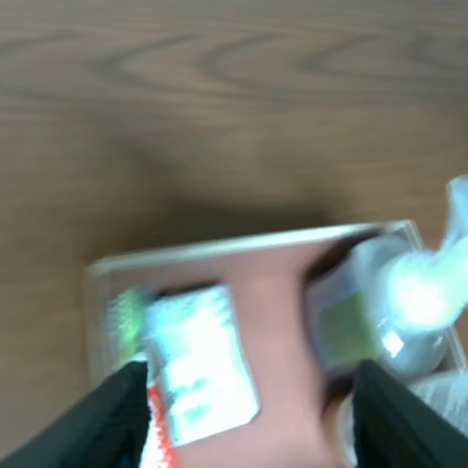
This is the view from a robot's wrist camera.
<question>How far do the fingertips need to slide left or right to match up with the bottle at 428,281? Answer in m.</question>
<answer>right: 0.09 metres</answer>
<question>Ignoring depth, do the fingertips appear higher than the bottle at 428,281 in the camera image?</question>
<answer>no</answer>
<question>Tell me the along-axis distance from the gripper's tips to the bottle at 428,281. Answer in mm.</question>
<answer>98 millimetres</answer>
